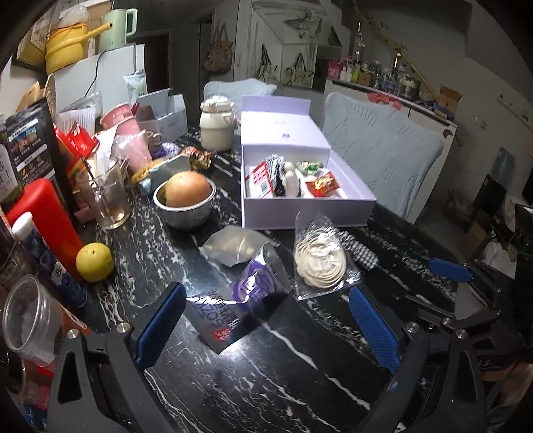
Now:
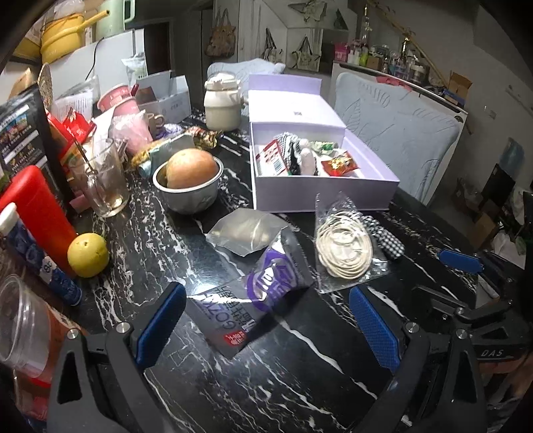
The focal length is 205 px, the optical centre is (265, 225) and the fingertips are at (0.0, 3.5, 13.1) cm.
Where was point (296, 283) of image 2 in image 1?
[274, 290]
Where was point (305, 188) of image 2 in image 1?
[288, 207]
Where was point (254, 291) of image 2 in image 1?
[238, 294]
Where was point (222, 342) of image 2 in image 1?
[211, 338]
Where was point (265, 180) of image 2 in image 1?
[252, 201]
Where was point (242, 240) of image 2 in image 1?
[230, 253]
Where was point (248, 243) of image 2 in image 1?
[235, 256]
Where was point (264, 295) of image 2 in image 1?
[246, 298]
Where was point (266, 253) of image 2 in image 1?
[250, 265]
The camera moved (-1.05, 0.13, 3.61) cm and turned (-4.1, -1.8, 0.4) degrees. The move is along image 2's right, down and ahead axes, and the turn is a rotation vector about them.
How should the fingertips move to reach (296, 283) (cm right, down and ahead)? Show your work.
Match in image 1: (274, 290)
Lens distortion: small
With the camera's turn undone = (274, 290) rotated by (4.1, 1.8, -0.4) degrees = (281, 274)
Disparity in x = 281 - 296 = -15 px
Pixels from centre = 281 - 265 = 16 px
Depth = (focal length * move right - pixels from centre * move ahead) / disparity = (205 * (-1.05) - 16 * 3.61) / (-15) = (-215.25 - 57.76) / (-15) = -273.01 / (-15) = 18.2 cm
Right of the camera ≈ 2.8 cm
Down from the camera ≈ 5.4 cm
From the fingertips = (right, down, depth) - fingertips = (2.8, 5.4, 18.2) - (0.0, 3.5, 13.1) = (2.8, 1.9, 5.1) cm
Would closing now pinch that exact spot? no
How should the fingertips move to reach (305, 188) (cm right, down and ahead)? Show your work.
Match in image 1: (288, 207)
Lens distortion: too large to triangulate
Depth ≈ 25.6 cm
Right of the camera ≈ 5.1 cm
Down from the camera ≈ -4.8 cm
From the fingertips = (right, down, depth) - fingertips = (5.1, -4.8, 25.6) - (0.0, 3.5, 13.1) = (5.1, -8.3, 12.5) cm
Would closing now pinch that exact spot? no
